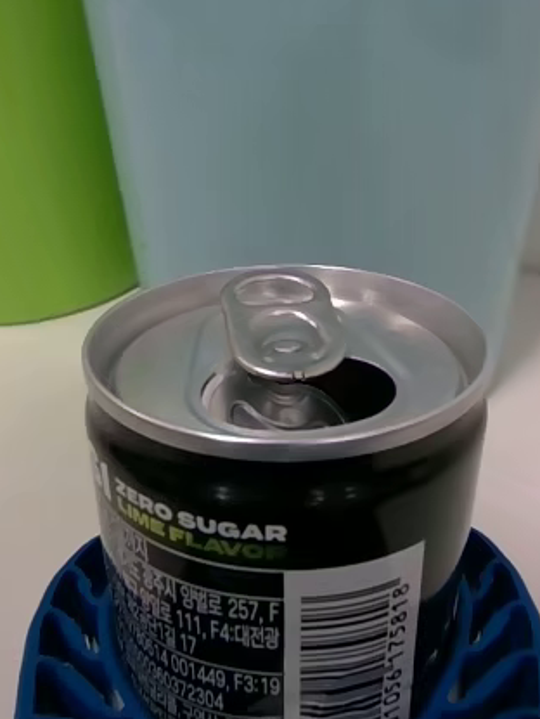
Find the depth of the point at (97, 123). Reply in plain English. From the viewpoint of this photo, the point at (97, 123) is 27.6 cm away.
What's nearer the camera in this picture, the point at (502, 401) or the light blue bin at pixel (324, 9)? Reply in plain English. Between the light blue bin at pixel (324, 9) and the point at (502, 401), the nearer to the camera turns out to be the light blue bin at pixel (324, 9).
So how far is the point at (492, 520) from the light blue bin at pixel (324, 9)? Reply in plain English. The distance from the point at (492, 520) to the light blue bin at pixel (324, 9) is 16.0 cm.
